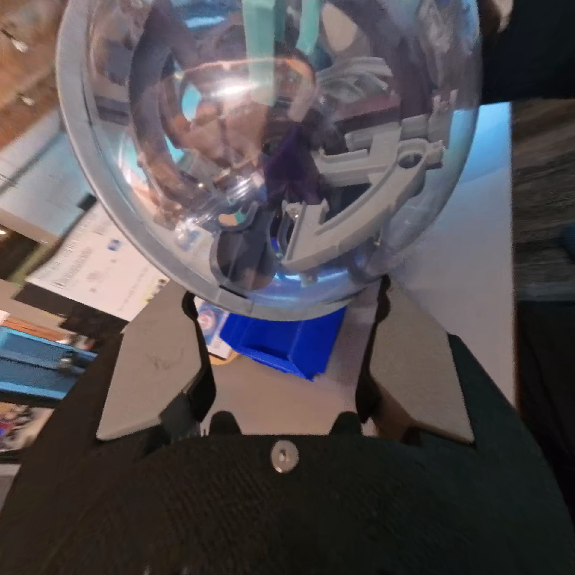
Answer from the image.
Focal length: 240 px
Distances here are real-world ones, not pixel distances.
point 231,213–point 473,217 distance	42 cm
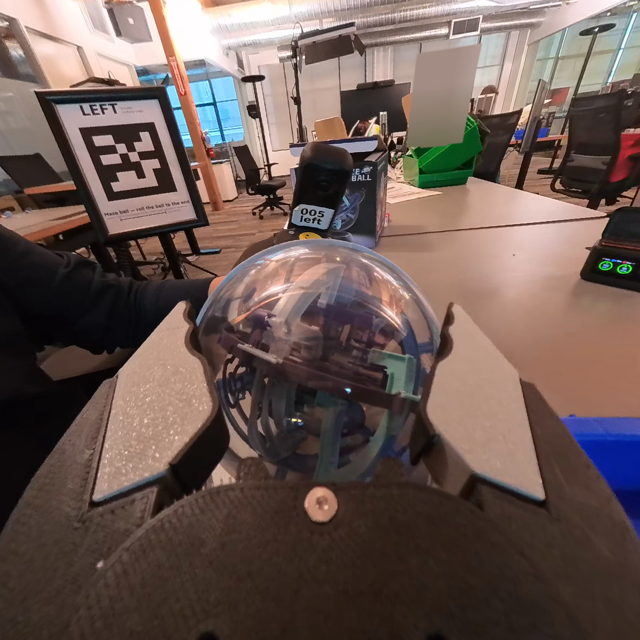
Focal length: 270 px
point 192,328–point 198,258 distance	320 cm
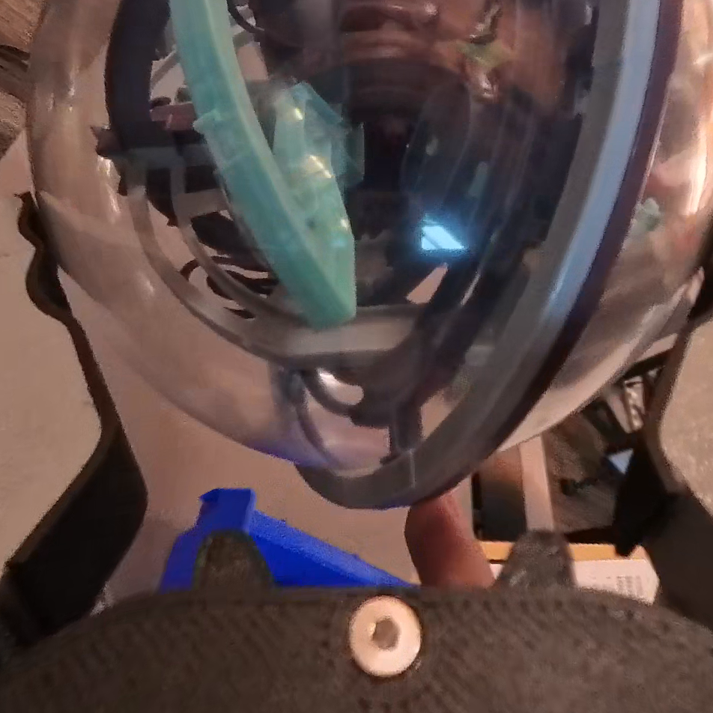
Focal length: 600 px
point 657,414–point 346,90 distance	7 cm
